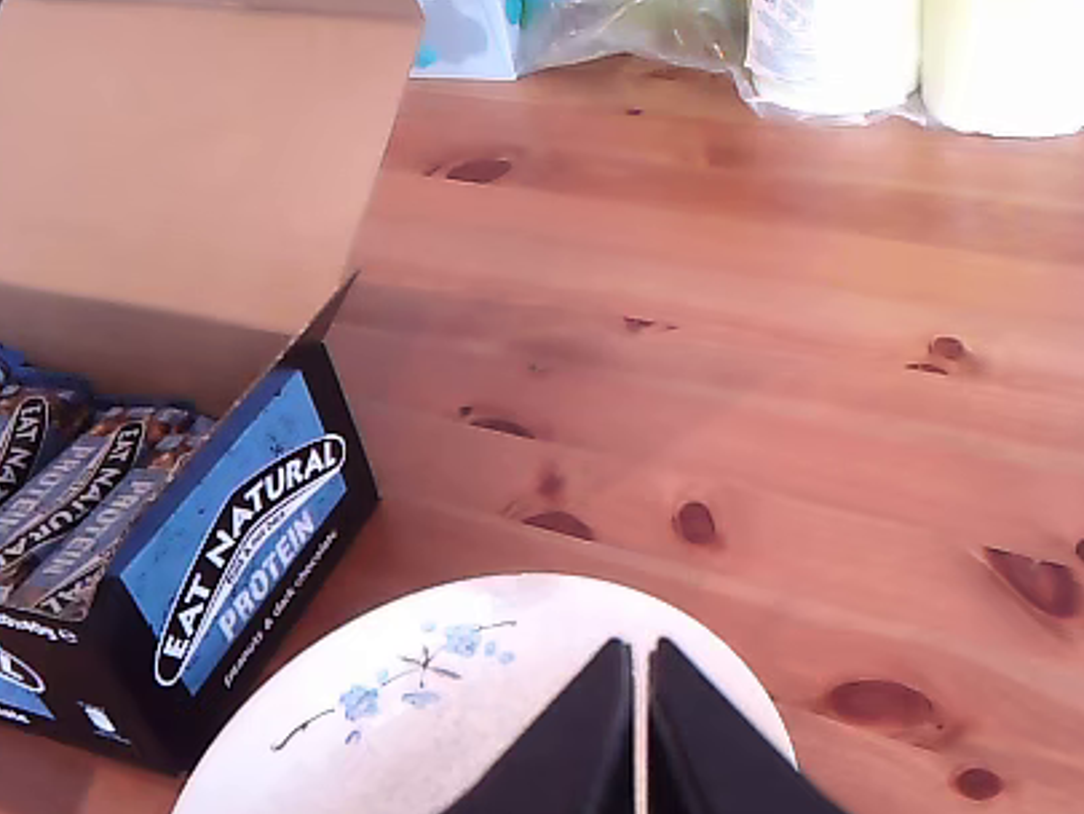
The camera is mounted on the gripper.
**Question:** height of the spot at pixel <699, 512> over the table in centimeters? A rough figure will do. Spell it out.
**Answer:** Zero centimetres.

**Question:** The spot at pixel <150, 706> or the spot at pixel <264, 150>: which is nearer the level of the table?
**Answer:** The spot at pixel <150, 706>.

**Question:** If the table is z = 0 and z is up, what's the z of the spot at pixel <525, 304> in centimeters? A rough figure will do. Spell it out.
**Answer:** Zero centimetres.

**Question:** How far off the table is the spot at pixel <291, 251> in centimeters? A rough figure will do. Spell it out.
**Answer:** Eleven centimetres.

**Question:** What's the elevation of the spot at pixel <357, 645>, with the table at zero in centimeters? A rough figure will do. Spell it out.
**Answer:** Three centimetres.

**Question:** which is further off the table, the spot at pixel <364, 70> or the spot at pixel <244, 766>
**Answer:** The spot at pixel <364, 70>.

